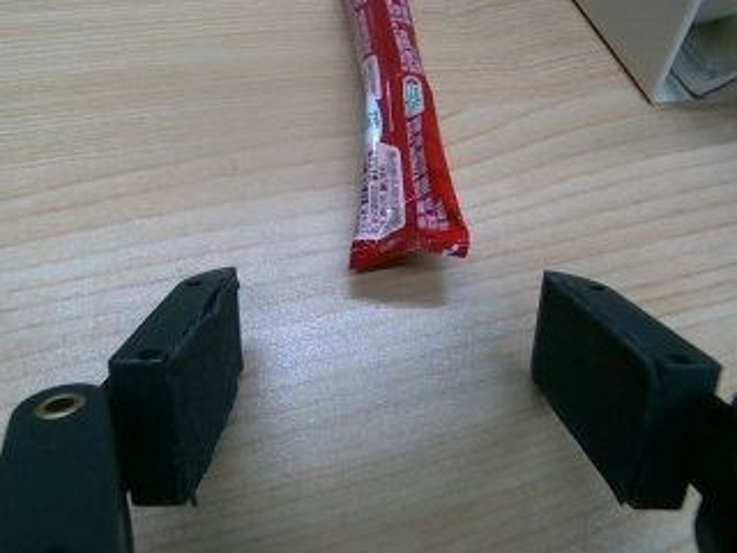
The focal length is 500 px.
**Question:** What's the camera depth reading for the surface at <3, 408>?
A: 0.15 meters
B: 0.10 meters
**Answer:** B

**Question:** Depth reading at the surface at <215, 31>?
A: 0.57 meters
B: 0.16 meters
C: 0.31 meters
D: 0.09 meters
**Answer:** B

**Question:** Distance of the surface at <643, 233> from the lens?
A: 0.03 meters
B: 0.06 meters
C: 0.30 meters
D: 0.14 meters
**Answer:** D

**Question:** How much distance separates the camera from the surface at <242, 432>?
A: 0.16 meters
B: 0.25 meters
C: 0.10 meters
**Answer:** C

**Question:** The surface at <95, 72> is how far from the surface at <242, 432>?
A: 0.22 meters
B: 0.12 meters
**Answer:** B

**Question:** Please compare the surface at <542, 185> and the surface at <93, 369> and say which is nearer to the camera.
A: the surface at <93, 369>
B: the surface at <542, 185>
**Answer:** A

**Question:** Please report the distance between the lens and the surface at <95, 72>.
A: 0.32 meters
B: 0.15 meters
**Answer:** B

